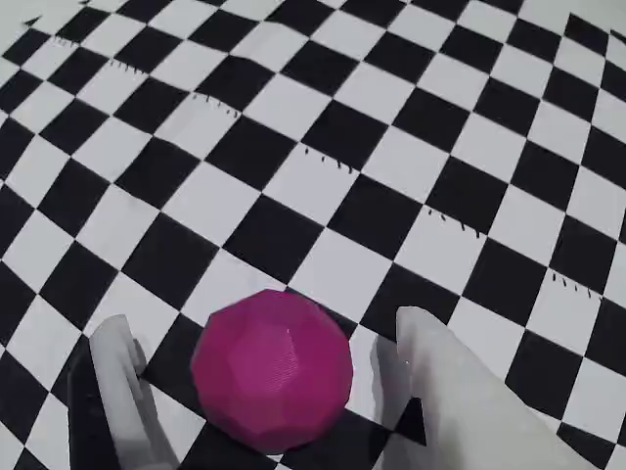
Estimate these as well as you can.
more remote of point (554, 77) and point (47, 439) ... point (554, 77)
point (447, 206) distance from viewpoint ... 5.9 inches
estimated 3D distance, point (282, 431) to point (447, 206) ... 3.2 inches
lens-to-point (129, 191) distance ... 5.6 inches
point (311, 146) depth (from camera) ... 6.1 inches
